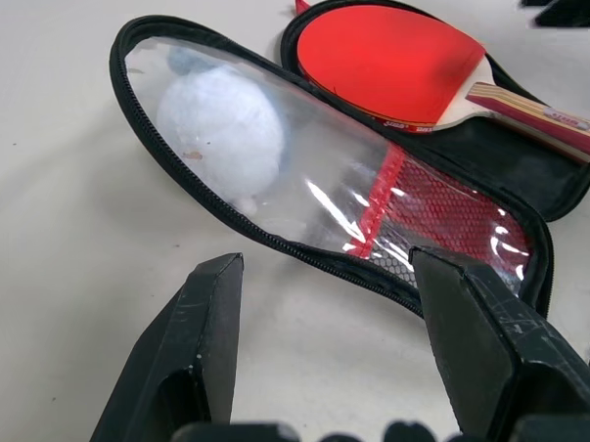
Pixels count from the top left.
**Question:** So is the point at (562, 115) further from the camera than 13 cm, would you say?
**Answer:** Yes.

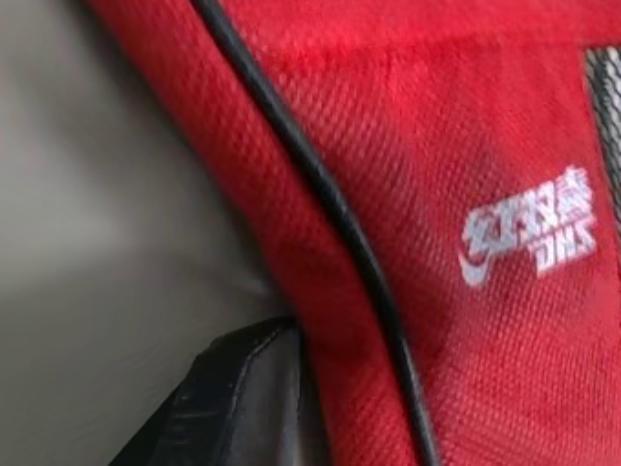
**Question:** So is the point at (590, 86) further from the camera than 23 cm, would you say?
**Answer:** No.

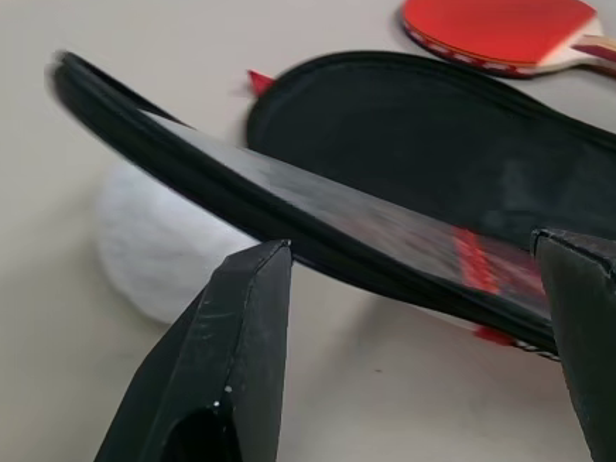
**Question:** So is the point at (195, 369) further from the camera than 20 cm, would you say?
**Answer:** No.

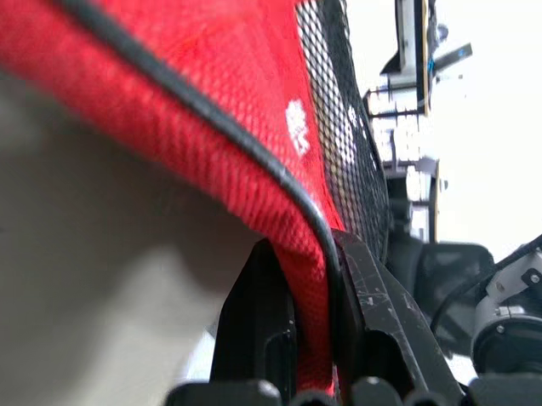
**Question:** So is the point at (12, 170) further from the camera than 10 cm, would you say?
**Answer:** No.

